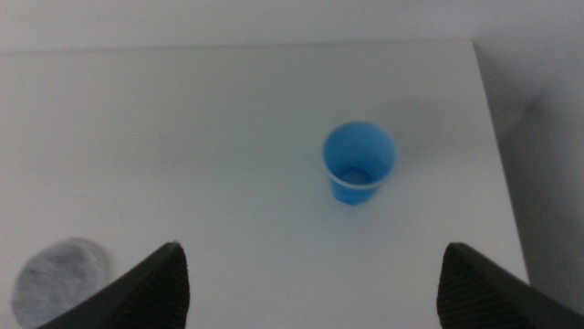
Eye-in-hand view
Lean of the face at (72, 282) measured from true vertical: 90°
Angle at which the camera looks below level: 62°
